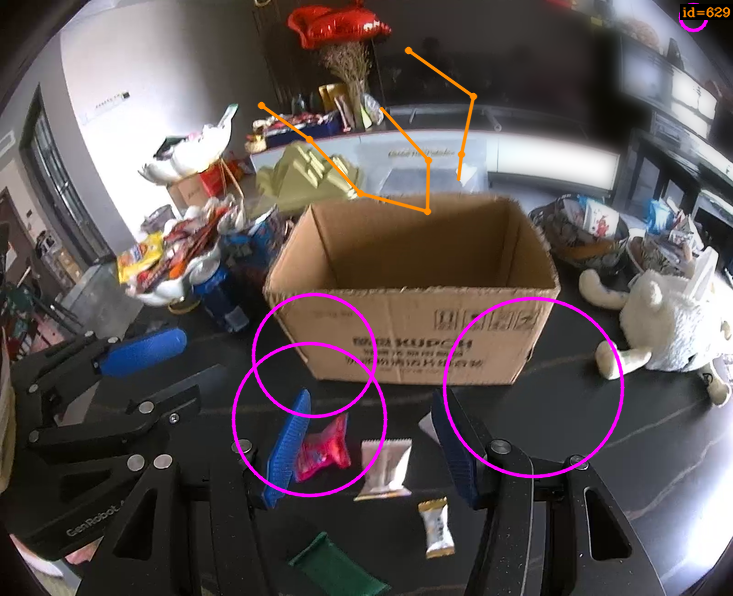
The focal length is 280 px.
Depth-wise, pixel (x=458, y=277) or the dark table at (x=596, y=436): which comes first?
dark table at (x=596, y=436)
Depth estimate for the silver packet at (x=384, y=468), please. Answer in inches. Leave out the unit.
9.4
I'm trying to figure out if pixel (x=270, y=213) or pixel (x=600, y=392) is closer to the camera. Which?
pixel (x=600, y=392)
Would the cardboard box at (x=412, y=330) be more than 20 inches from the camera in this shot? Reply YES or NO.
NO.
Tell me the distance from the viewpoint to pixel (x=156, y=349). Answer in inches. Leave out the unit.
5.0
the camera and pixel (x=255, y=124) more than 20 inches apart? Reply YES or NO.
YES.
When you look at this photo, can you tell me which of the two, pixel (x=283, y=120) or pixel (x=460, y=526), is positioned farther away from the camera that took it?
pixel (x=283, y=120)
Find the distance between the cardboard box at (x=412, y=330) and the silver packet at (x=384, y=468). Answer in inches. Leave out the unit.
5.3
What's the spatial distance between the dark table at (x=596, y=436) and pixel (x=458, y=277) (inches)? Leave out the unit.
10.6
